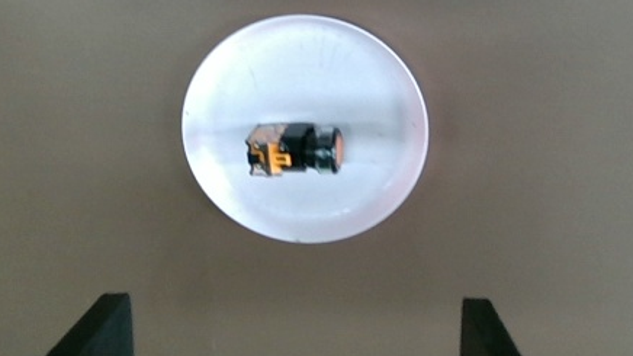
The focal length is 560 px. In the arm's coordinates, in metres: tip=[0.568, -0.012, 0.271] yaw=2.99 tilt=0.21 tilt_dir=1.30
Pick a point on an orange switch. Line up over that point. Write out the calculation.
Orange switch: pixel (293, 150)
Spot straight below the gripper: (329, 70)
Gap right in the picture ≈ -0.025 m
Gap up in the picture ≈ -0.049 m
Picture right, in the arm's axes = (cos(yaw), sin(yaw)) = (cos(2.99), sin(2.99)) = (-0.989, 0.151)
Picture up, in the arm's axes = (-sin(yaw), cos(yaw)) = (-0.151, -0.989)
Move = gap right · picture right + gap up · picture up = -0.025 · (-0.989, 0.151) + (-0.049) · (-0.151, -0.989) = (0.032, 0.045) m
New position = tip + move = (0.568, -0.012) + (0.032, 0.045) = (0.600, 0.033) m
Distance to move = √(0.032² + 0.045²) = 0.055 m
Lined up before moving (within 0.02 m)? 0.055 ≥ 0.02, so no
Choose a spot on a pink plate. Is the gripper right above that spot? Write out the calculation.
Pink plate: pixel (308, 54)
Spot straight below the gripper: (329, 70)
Gap right in the picture ≈ -0.015 m
Gap up in the picture ≈ 0.013 m
Picture right, in the arm's axes = (cos(yaw), sin(yaw)) = (cos(2.99), sin(2.99)) = (-0.989, 0.151)
Picture up, in the arm's axes = (-sin(yaw), cos(yaw)) = (-0.151, -0.989)
Move = gap right · picture right + gap up · picture up = -0.015 · (-0.989, 0.151) + 0.013 · (-0.151, -0.989) = (0.013, -0.015) m
New position = tip + move = (0.568, -0.012) + (0.013, -0.015) = (0.581, -0.027) m
Distance to move = √(0.013² + (-0.015)²) = 0.01985 m
Lined up (within 0.02 m)? 0.01985 < 0.02, so yes
